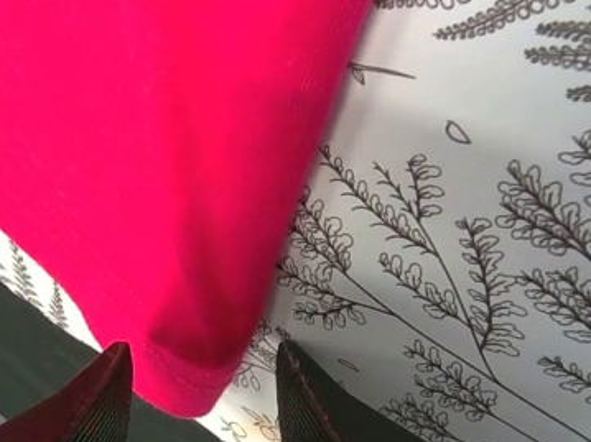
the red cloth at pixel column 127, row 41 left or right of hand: Left
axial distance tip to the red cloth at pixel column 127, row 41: 27mm
